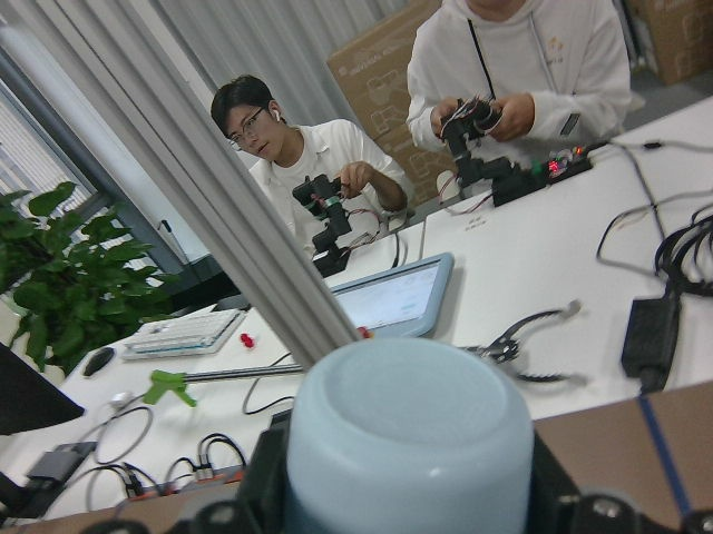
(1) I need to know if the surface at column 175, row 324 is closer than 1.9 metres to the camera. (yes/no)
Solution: Yes.
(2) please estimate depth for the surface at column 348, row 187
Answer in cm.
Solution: I'd estimate 124 centimetres.
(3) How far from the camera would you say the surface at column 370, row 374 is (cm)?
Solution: 13 centimetres or so.
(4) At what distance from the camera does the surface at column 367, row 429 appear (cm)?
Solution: Estimated at 11 centimetres.
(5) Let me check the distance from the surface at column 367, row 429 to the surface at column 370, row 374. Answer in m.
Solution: The distance is about 0.02 metres.
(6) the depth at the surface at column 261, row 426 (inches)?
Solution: Somewhere near 34 inches.
